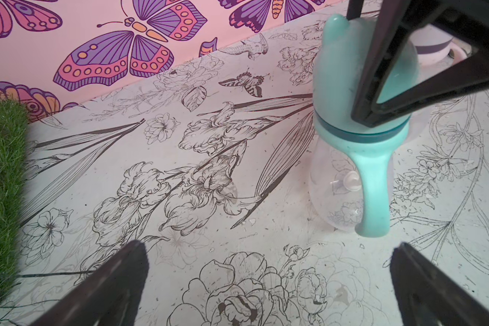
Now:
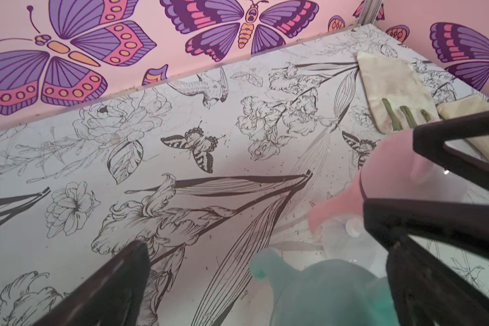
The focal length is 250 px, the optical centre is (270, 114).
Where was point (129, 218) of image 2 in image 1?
[202, 129]
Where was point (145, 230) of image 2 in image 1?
[215, 134]
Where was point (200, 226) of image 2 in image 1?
[256, 128]
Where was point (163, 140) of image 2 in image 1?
[220, 83]
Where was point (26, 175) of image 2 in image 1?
[128, 114]
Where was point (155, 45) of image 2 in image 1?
[206, 20]
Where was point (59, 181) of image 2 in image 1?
[150, 114]
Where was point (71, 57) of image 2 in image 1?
[148, 35]
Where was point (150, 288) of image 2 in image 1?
[224, 164]
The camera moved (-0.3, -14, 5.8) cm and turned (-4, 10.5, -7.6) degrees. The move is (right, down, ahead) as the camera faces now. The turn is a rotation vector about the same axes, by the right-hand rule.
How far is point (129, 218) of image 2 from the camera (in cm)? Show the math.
In image 1: (202, 129)
Lens distortion: small, but non-square pixels can throw off triangulation
Estimated depth ≈ 29.9 cm
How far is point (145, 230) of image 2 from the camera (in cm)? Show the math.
In image 1: (215, 134)
Lens distortion: small, but non-square pixels can throw off triangulation
Estimated depth ≈ 29.2 cm
